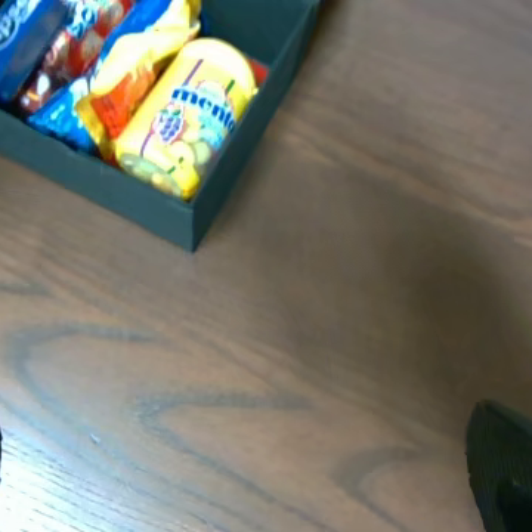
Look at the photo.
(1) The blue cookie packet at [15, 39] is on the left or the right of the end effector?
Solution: Left.
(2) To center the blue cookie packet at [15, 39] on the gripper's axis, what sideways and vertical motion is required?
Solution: 136 millimeters to the left, then 75 millimeters up.
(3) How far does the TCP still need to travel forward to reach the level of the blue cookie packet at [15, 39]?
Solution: 263 millimeters.
